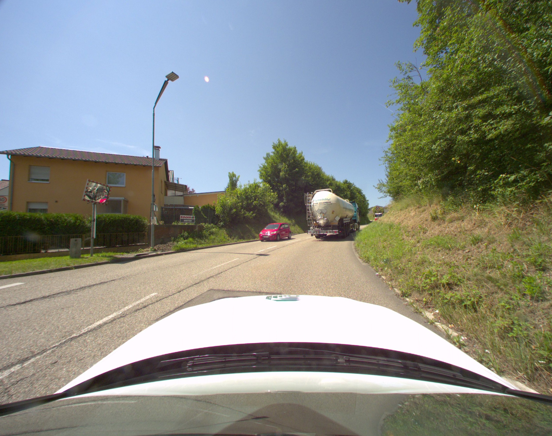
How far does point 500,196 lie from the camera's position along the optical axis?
12.4 feet

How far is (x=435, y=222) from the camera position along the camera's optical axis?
6.20 metres

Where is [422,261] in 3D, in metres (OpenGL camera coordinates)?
(3.14, -0.96, -4.53)

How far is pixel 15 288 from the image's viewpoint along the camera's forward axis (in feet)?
17.1

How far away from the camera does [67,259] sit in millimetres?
8233

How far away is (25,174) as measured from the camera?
1517cm

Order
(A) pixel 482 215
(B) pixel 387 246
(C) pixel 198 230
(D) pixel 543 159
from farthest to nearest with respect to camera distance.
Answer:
(C) pixel 198 230 > (B) pixel 387 246 > (A) pixel 482 215 > (D) pixel 543 159

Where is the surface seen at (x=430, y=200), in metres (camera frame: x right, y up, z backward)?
(5.92, 0.65, -8.13)

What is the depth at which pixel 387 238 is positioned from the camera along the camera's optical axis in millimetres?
8274

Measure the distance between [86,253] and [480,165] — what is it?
50.8 feet

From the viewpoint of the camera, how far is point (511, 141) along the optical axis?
4508mm

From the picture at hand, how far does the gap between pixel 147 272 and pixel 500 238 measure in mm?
8874

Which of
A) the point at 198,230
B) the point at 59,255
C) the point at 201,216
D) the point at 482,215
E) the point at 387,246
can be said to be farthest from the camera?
the point at 201,216

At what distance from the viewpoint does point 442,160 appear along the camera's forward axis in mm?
6116

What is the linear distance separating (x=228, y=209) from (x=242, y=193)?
22.4 ft

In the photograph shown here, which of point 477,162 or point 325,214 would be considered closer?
point 477,162

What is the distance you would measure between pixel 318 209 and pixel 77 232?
13.8 meters

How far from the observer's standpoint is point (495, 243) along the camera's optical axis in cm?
358

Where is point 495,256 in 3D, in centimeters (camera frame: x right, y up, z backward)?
(338, -61, -323)

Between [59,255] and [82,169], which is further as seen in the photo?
[82,169]

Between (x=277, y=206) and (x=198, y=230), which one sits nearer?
(x=198, y=230)

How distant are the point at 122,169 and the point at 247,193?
37.3 ft

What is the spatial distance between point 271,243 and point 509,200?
1288cm
